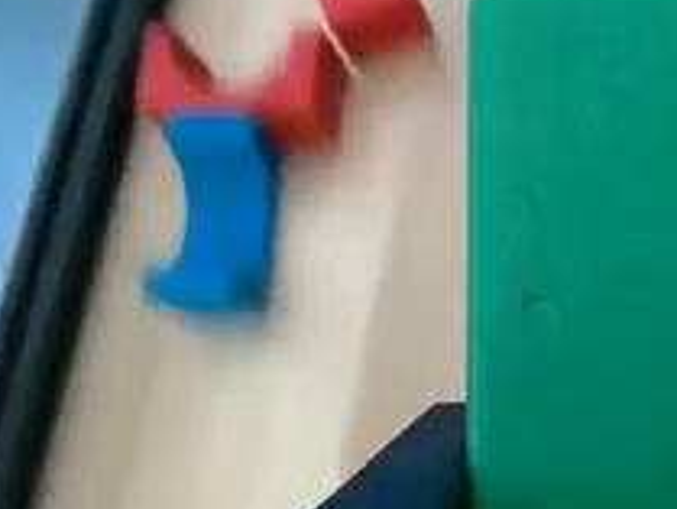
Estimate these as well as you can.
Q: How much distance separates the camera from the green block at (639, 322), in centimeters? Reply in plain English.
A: Seen from the camera, the green block at (639, 322) lies at a depth of 8.5 cm.
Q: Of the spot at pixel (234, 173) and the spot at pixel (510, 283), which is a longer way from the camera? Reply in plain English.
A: Between the spot at pixel (234, 173) and the spot at pixel (510, 283), the object deeper in the scene is the spot at pixel (234, 173).
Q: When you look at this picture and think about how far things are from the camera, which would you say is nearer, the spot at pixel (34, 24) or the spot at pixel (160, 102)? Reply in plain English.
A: The nearer to the camera, of the spot at pixel (34, 24) and the spot at pixel (160, 102), is the spot at pixel (160, 102).
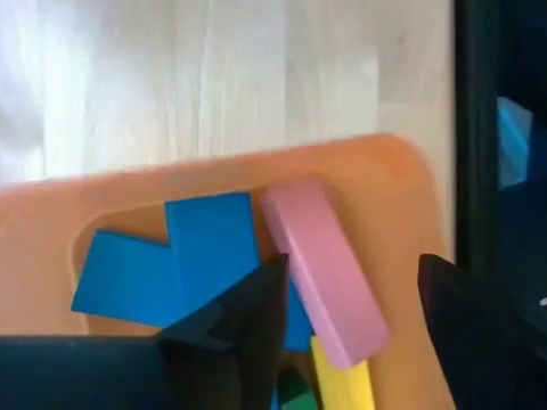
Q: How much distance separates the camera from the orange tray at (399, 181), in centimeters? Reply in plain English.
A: Seen from the camera, the orange tray at (399, 181) lies at a depth of 17.0 cm.
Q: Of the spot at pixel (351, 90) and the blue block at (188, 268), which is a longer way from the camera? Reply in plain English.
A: Between the spot at pixel (351, 90) and the blue block at (188, 268), the object deeper in the scene is the spot at pixel (351, 90).
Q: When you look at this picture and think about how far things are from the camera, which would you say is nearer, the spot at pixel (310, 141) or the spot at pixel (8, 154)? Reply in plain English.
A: The nearer to the camera, of the spot at pixel (310, 141) and the spot at pixel (8, 154), is the spot at pixel (8, 154).
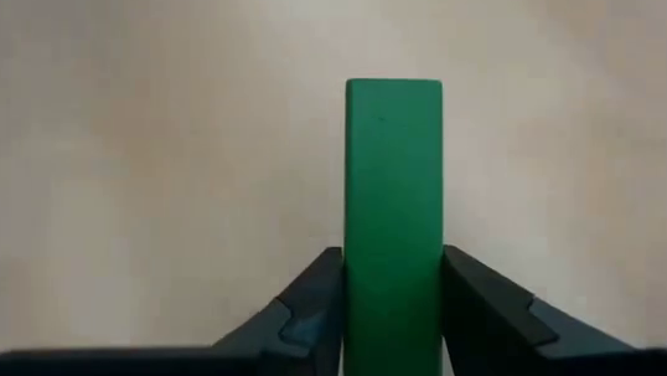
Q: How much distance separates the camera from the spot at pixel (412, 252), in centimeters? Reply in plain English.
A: Seen from the camera, the spot at pixel (412, 252) lies at a depth of 9.2 cm.
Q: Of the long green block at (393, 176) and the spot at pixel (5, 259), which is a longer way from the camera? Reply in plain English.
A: Between the long green block at (393, 176) and the spot at pixel (5, 259), the object deeper in the scene is the spot at pixel (5, 259).
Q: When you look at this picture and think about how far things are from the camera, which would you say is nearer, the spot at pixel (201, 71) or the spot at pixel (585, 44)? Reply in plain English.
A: The nearer to the camera, of the spot at pixel (201, 71) and the spot at pixel (585, 44), is the spot at pixel (585, 44).
